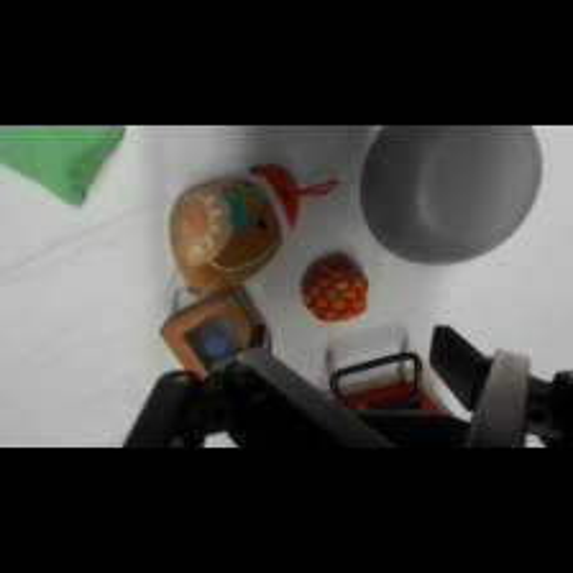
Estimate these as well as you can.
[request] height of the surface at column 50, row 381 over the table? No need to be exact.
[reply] Roughly 0 centimetres
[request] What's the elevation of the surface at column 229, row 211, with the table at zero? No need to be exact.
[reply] Roughly 7 centimetres
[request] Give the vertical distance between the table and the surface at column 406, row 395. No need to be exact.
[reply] Roughly 2 centimetres
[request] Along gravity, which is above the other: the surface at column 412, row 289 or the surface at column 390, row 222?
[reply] The surface at column 390, row 222
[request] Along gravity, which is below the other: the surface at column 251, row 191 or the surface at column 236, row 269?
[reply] The surface at column 251, row 191
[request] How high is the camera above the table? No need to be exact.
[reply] Roughly 34 centimetres
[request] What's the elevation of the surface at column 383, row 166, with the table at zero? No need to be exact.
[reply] Roughly 3 centimetres
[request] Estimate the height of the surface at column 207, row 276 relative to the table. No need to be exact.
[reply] Roughly 8 centimetres
